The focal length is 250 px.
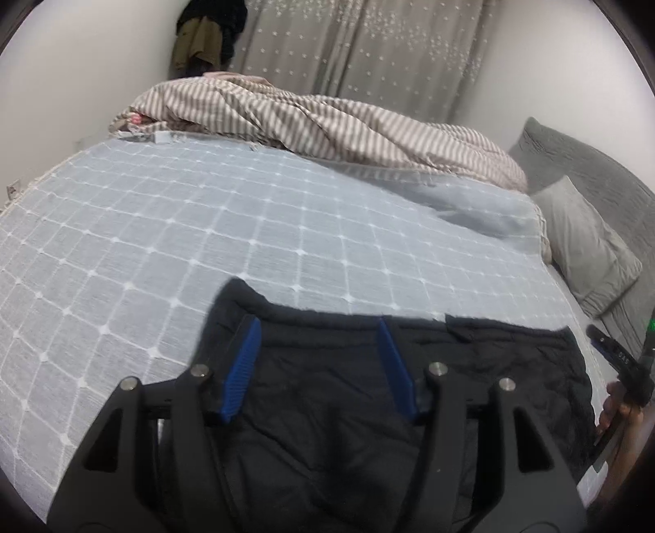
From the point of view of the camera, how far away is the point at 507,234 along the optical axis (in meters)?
0.66

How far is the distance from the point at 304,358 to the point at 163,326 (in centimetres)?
14.0

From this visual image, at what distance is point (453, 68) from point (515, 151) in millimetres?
927

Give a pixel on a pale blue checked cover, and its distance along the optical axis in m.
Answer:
(204,229), 0.327 m

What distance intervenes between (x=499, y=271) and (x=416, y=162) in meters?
0.37

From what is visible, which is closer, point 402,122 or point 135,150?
point 135,150

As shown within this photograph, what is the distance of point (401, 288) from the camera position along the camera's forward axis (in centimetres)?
34.5

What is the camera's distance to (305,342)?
22.0cm

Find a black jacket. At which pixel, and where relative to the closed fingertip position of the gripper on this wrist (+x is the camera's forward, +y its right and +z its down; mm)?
[327,410], offset (43, 9, 82)

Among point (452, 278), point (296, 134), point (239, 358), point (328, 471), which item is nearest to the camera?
point (239, 358)

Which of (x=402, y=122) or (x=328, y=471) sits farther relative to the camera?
(x=402, y=122)

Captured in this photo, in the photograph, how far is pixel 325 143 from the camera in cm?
63.9

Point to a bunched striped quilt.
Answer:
(319,122)

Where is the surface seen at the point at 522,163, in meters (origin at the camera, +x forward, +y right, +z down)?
(1.113, 1.325, -0.632)

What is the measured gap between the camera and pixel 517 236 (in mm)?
658

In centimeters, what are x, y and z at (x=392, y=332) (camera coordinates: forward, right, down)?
(10.0, 3.2, 3.0)

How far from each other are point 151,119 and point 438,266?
0.84 meters

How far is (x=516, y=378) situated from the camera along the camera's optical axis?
209 millimetres

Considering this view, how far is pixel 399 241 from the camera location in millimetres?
448

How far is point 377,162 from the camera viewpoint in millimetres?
628
